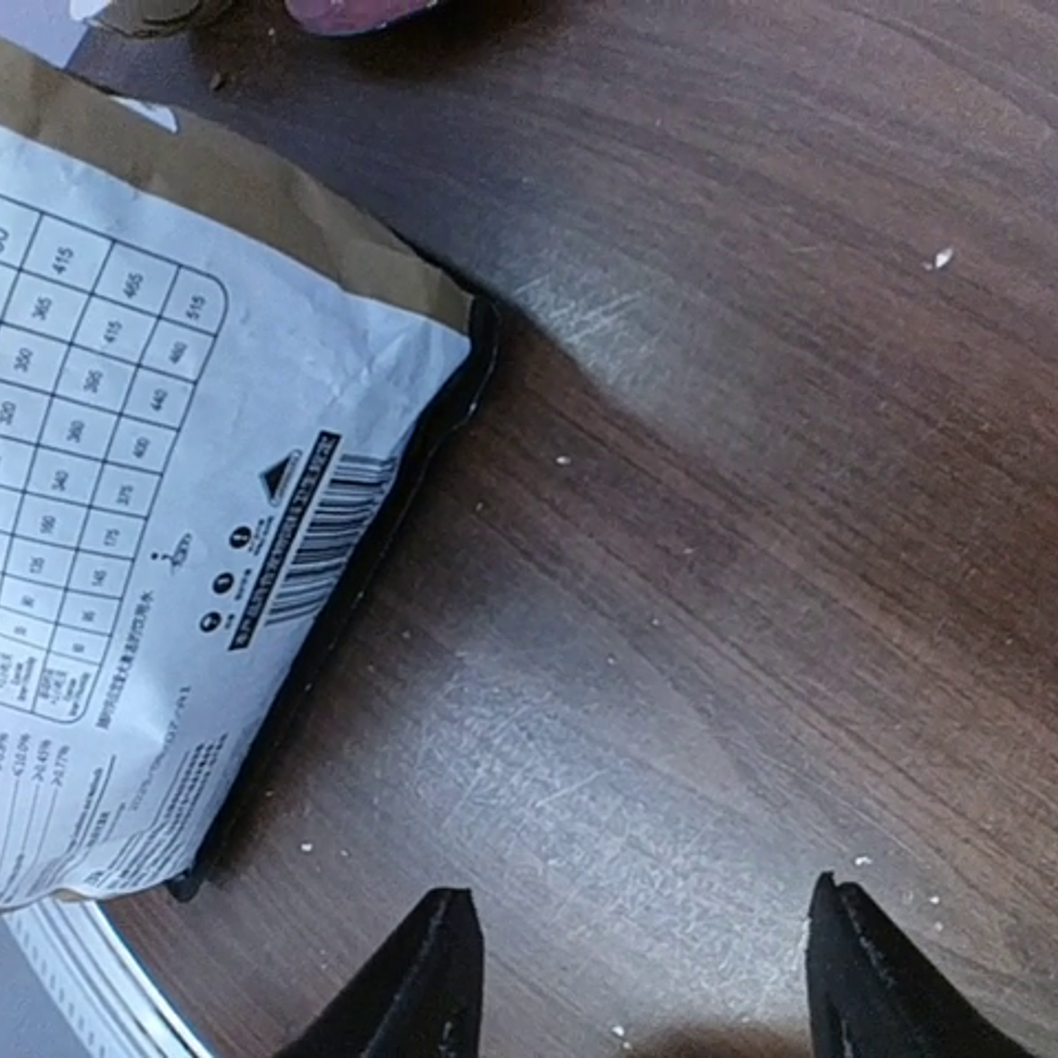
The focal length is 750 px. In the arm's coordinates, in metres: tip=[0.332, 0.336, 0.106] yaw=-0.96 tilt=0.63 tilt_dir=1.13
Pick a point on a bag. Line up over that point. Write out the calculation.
Bag: at (186, 369)
Going straight down, the gripper lands at: (766, 783)
Offset right in the picture ≈ -0.082 m
Offset up in the picture ≈ 0.088 m
Picture right, in the arm's axes = (cos(yaw), sin(yaw)) = (cos(-0.96), sin(-0.96)) = (0.574, -0.819)
Picture up, in the arm's axes = (-sin(yaw), cos(yaw)) = (0.819, 0.574)
Move = offset right * picture right + offset up * picture up = -0.082 * (0.574, -0.819) + 0.088 * (0.819, 0.574) = (0.025, 0.118) m
Target = tip + move = (0.332, 0.336) + (0.025, 0.118) = (0.357, 0.454) m
Length of the move = sqrt(0.025^2 + 0.118^2) = 0.121 m
Lined up before moving (within 0.02 m)? 0.121 >= 0.02, so no
